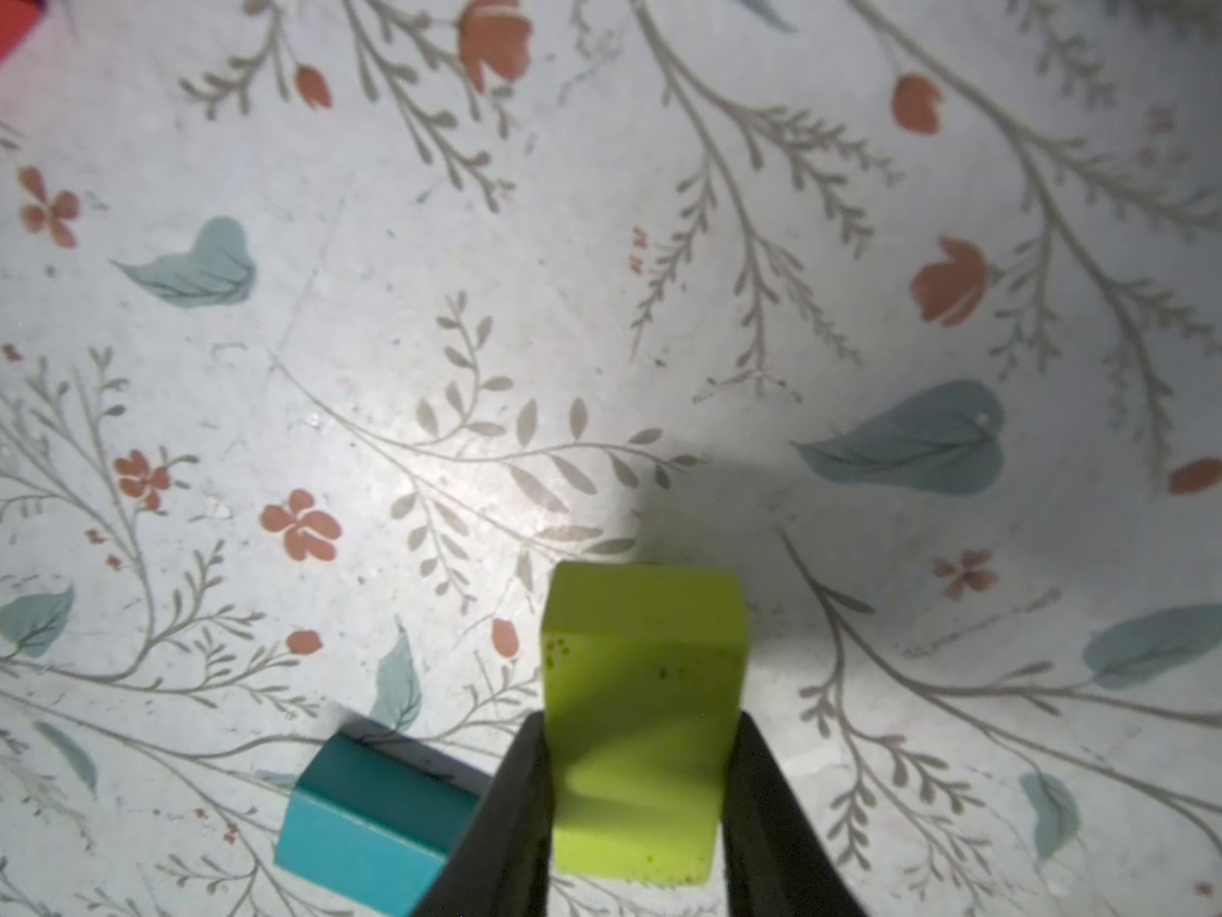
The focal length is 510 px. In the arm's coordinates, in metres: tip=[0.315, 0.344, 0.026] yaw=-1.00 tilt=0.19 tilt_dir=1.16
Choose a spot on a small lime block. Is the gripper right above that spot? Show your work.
Small lime block: at (644, 652)
Spot straight below the gripper: (646, 742)
Gap right in the picture ≈ 0.001 m
Gap up in the picture ≈ 0.028 m
Picture right, in the arm's axes = (cos(yaw), sin(yaw)) = (cos(-1.00), sin(-1.00)) = (0.540, -0.841)
Picture up, in the arm's axes = (-sin(yaw), cos(yaw)) = (0.841, 0.540)
Move = gap right × picture right + gap up × picture up = 0.001 × (0.540, -0.841) + 0.028 × (0.841, 0.540) = (0.024, 0.014) m
Goal = tip + move = (0.315, 0.344) + (0.024, 0.014) = (0.339, 0.358) m
Length of the move = √(0.024² + 0.014²) = 0.028 m
Lined up (within 0.02 m)? 0.028 ≥ 0.02, so no
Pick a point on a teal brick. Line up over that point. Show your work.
Teal brick: at (378, 810)
Spot straight below the gripper: (646, 742)
Gap right in the picture ≈ -0.062 m
Gap up in the picture ≈ -0.033 m
Picture right, in the arm's axes = (cos(yaw), sin(yaw)) = (cos(-1.00), sin(-1.00)) = (0.540, -0.841)
Picture up, in the arm's axes = (-sin(yaw), cos(yaw)) = (0.841, 0.540)
Move = gap right × picture right + gap up × picture up = -0.062 × (0.540, -0.841) + (-0.033) × (0.841, 0.540) = (-0.061, 0.034) m
Goal = tip + move = (0.315, 0.344) + (-0.061, 0.034) = (0.254, 0.378) m
Length of the move = √((-0.061)² + 0.034²) = 0.070 m
Lined up to begin with (within 0.02 m)? 0.070 ≥ 0.02, so no
